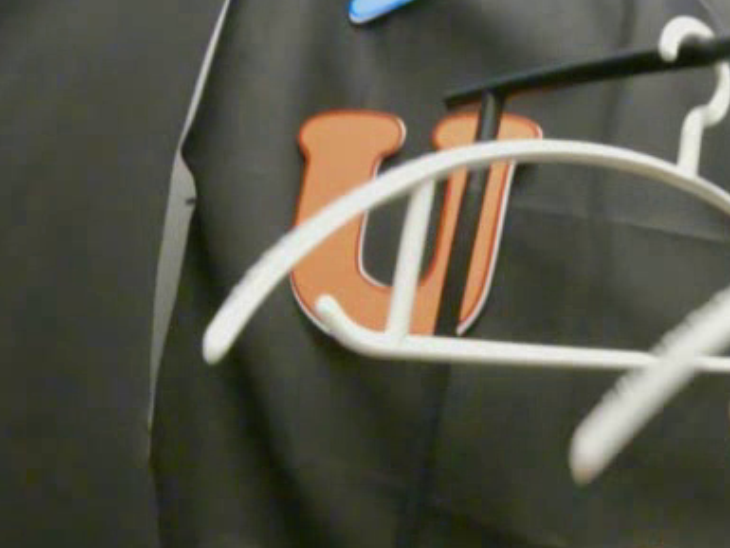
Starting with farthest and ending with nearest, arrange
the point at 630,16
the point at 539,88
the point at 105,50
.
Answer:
the point at 105,50, the point at 630,16, the point at 539,88

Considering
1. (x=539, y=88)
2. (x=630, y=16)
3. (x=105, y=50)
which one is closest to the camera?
(x=539, y=88)

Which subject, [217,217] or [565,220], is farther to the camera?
[217,217]

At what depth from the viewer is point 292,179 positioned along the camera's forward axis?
70.2cm

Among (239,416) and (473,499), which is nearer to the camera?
(473,499)

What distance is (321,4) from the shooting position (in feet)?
2.34

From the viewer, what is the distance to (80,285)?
65.0 cm

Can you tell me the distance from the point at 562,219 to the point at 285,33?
0.45 m

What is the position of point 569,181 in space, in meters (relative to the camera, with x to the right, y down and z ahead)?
(0.187, -0.101, 0.535)

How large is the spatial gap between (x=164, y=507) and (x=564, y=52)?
0.82 meters

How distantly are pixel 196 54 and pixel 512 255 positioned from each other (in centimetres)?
49.7

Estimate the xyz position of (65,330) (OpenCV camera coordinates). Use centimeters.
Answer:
(-35.2, 6.6, 64.0)

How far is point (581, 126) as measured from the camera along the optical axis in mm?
535

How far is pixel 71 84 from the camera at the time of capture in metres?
0.62

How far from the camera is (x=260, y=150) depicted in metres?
0.72

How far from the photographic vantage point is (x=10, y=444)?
0.59m

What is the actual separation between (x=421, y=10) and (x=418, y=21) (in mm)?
18

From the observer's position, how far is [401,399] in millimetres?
610

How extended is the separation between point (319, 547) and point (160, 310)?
1.276 feet

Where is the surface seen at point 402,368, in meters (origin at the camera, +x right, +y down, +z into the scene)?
(0.037, 0.110, 0.612)

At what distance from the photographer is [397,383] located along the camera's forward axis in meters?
0.61

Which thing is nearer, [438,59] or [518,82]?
[518,82]

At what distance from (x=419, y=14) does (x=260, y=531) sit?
2.408 feet
